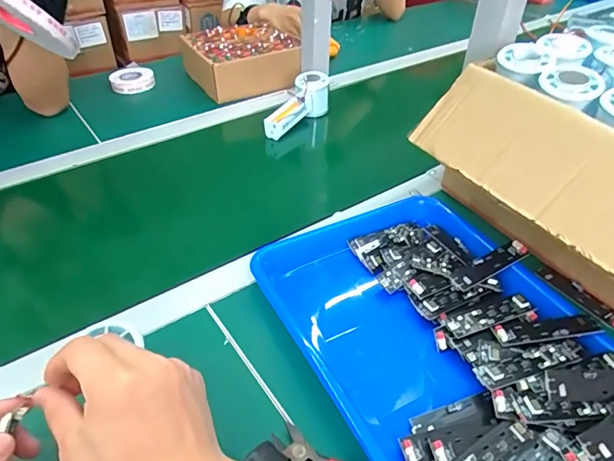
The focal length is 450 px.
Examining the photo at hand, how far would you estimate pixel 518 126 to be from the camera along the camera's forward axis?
439 millimetres

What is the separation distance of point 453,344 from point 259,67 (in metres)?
0.621

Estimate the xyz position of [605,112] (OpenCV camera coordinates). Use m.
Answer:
(0.275, -0.109, 0.417)

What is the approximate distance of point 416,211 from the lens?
553 mm

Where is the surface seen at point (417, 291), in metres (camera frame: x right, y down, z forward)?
(0.108, 0.060, 0.443)

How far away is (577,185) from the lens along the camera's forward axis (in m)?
0.391

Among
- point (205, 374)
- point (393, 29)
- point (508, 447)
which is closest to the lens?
point (508, 447)

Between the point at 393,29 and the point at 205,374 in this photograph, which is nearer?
the point at 205,374

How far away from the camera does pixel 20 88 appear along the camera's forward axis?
732mm

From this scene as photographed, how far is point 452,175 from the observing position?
590 mm

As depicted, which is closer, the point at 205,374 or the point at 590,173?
the point at 590,173

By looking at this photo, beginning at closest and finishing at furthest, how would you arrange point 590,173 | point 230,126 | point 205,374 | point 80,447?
point 80,447
point 590,173
point 205,374
point 230,126

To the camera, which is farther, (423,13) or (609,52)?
(423,13)

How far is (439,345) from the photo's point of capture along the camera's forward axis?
0.410 m

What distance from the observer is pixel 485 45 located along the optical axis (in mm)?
537

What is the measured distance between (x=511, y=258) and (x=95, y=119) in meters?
0.813

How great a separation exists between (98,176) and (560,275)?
2.186 ft

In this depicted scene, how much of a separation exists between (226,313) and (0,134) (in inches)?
25.34

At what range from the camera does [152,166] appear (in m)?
0.742

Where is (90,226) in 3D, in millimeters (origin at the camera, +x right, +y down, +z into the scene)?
(-382, -7, 801)

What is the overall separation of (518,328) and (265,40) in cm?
69.1

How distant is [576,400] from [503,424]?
0.068 metres

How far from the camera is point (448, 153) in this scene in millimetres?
475
